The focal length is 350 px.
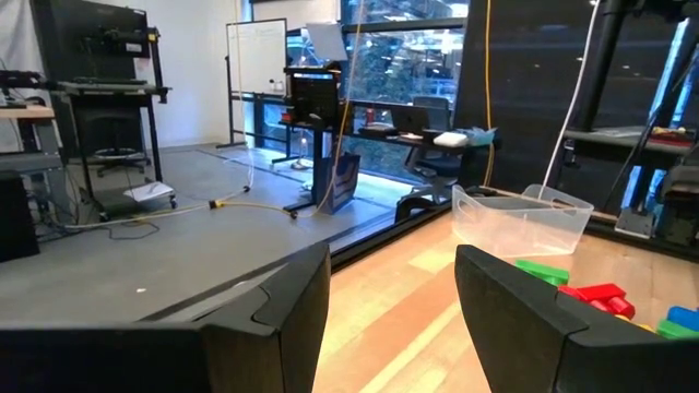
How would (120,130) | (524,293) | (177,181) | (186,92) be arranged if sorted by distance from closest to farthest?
(524,293), (120,130), (177,181), (186,92)

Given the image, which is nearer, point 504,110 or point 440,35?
point 504,110

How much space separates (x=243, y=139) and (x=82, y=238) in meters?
2.744

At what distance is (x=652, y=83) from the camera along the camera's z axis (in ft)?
6.889

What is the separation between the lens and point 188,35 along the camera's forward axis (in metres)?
4.142

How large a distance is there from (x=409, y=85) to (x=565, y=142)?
262.8 cm

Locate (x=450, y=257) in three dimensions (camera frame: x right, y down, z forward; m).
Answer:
(0.149, 0.087, 0.538)

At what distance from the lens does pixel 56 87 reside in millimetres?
2347

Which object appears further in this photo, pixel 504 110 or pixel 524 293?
pixel 504 110

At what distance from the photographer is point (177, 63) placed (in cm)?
414.4

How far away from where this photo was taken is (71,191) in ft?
9.464

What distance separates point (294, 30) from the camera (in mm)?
3929

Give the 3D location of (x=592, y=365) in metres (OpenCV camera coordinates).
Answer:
(0.036, 0.024, 0.052)

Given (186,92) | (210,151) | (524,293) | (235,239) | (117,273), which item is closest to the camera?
(524,293)

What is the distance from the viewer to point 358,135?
8.154 feet

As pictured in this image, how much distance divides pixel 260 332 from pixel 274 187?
3.560 meters

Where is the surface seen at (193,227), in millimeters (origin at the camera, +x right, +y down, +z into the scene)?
(-1158, 199, 2568)

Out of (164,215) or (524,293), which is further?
(164,215)

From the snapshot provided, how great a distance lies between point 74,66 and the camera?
2779mm

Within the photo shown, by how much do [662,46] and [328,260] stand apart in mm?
2815

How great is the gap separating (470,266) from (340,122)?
2.483 m

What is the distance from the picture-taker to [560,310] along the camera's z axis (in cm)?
6.5

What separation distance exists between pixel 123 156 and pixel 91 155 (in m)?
0.236
